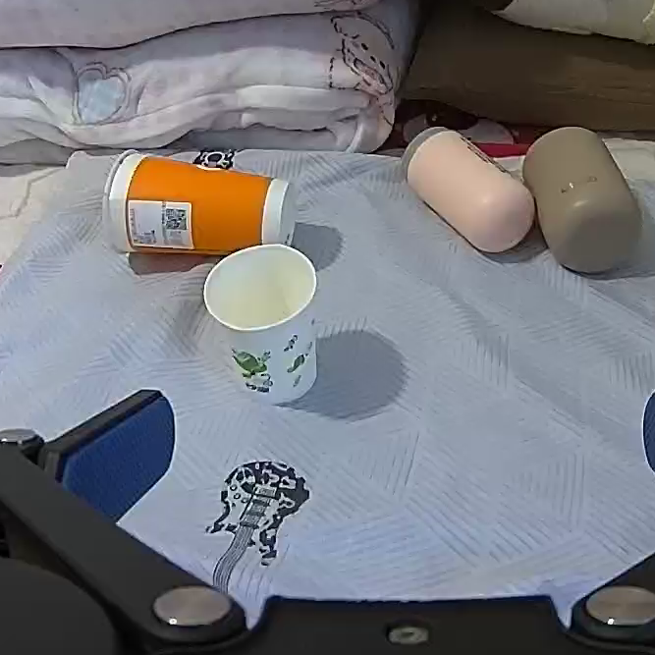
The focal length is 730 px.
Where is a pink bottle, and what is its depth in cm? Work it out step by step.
Pixel: (476, 197)
Edges: (443, 218), (491, 160)
Span in pixels = √((491 − 443)² + (218 − 160)²) = 75 px
True span ≈ 5.7 cm
Distance = focal length × true span / span in pixels = 730 × 5.7 / 75 = 55.5 cm
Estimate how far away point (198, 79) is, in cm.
61.5
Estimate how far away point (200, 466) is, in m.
0.398
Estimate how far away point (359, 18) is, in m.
0.668
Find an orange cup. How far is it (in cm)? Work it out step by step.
Pixel: (160, 206)
Edges: (198, 252), (200, 167)
Span in pixels = √((200 − 198)² + (252 − 167)²) = 85 px
True span ≈ 6.2 cm
Distance = focal length × true span / span in pixels = 730 × 6.2 / 85 = 53.2 cm
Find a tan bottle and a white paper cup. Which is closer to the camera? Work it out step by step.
Tan bottle: at (591, 219), depth ≈ 50.0 cm
White paper cup: at (258, 291), depth ≈ 42.6 cm
Comparison: 42.6 < 50.0
Answer: white paper cup
